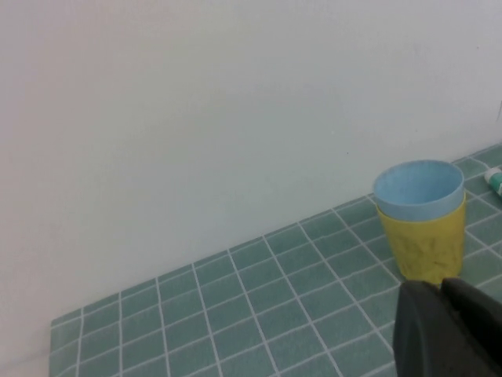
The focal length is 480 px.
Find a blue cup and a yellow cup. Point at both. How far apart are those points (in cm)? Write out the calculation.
Blue cup: pixel (422, 190), depth ≈ 47.5 cm
Yellow cup: pixel (427, 247), depth ≈ 43.5 cm
Offset across the image ≈ 5.3 cm
Depth offset = 47.5 − 43.5 = 4.0 cm
Distance = √(offset across the image² + depth offset²) = √(5.3² + 4.0²) = 6.6 cm
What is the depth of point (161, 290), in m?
0.603
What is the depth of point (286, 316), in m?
0.498
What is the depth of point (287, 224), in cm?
65.0
